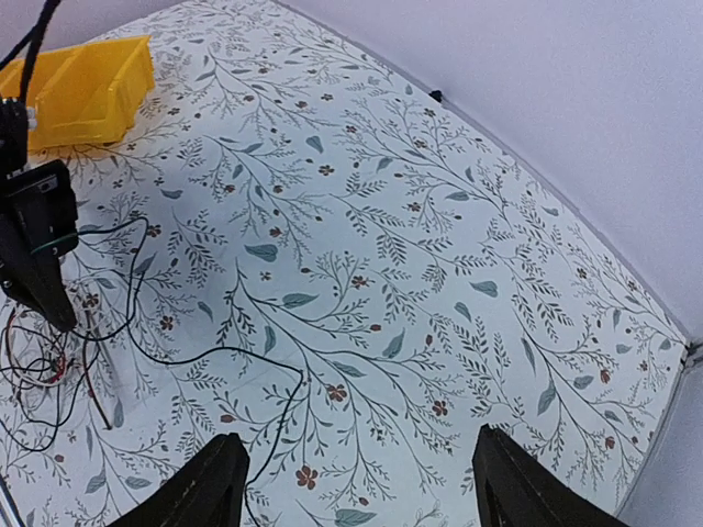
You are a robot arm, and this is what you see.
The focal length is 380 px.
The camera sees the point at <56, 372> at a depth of 0.262 m.
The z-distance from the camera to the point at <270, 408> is 0.284 m.
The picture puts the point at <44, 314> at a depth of 0.169 m.
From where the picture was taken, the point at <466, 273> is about 0.372 m away.
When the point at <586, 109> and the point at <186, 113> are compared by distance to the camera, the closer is the point at <586, 109>.
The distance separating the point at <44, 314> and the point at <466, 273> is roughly 0.362 m.
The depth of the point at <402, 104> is 0.498 m.
